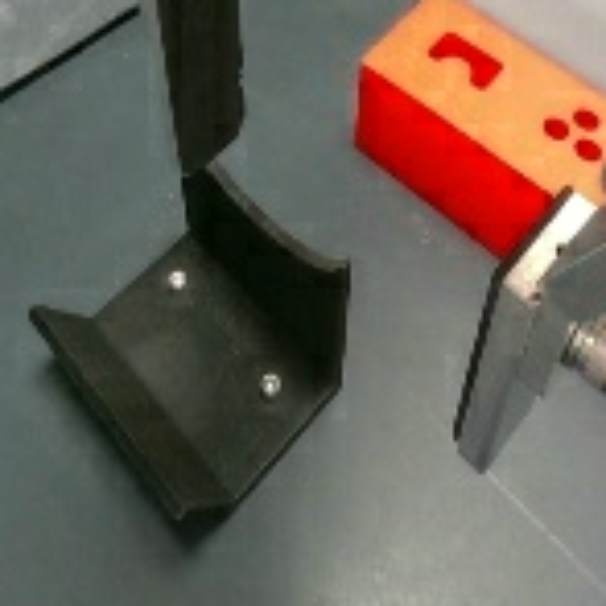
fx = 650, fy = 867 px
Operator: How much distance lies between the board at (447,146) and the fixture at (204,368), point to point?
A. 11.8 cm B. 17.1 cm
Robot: B.
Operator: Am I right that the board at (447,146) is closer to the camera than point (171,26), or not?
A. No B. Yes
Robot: A.
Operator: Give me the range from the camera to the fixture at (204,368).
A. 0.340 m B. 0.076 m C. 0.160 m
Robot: A.
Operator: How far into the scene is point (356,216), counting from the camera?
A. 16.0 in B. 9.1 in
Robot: A.
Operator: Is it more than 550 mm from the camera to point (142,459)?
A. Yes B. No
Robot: B.
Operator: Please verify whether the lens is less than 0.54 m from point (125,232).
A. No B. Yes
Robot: B.
